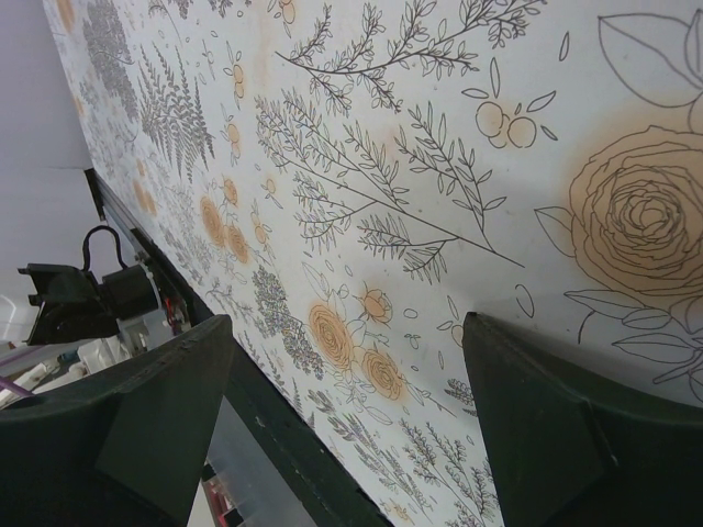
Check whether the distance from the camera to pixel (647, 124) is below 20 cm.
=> yes
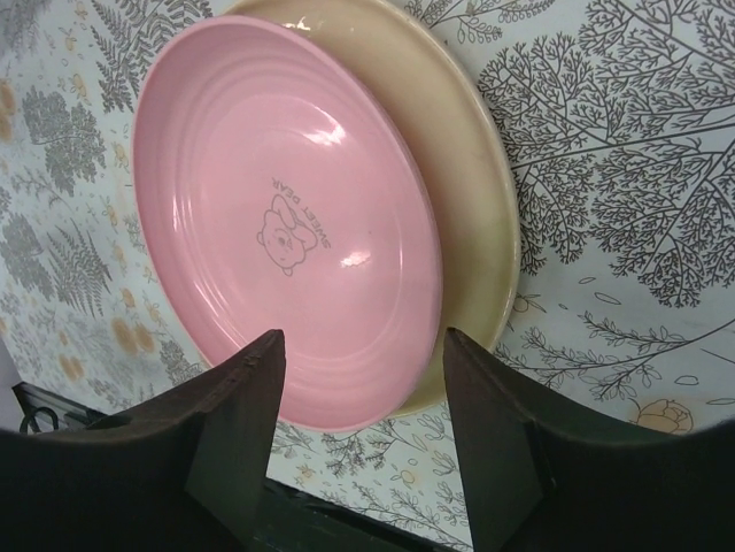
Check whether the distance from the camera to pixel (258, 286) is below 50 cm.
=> yes
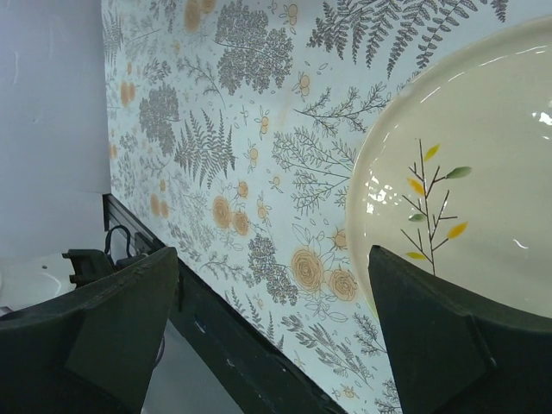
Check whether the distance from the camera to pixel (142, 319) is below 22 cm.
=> yes
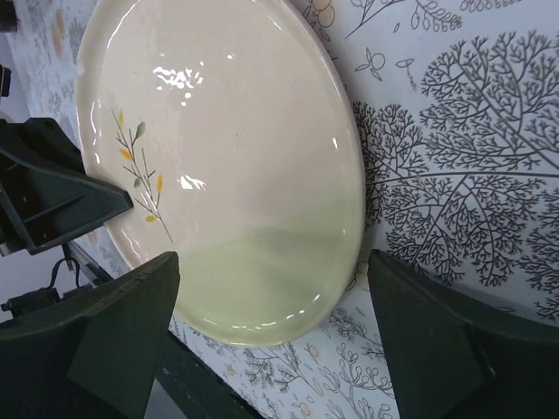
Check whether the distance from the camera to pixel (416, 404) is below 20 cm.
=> yes
